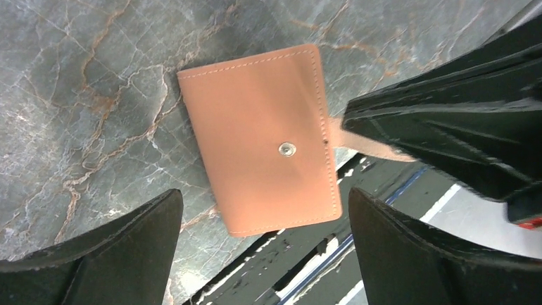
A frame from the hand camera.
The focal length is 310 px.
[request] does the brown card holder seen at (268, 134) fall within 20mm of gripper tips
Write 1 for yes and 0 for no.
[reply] 0
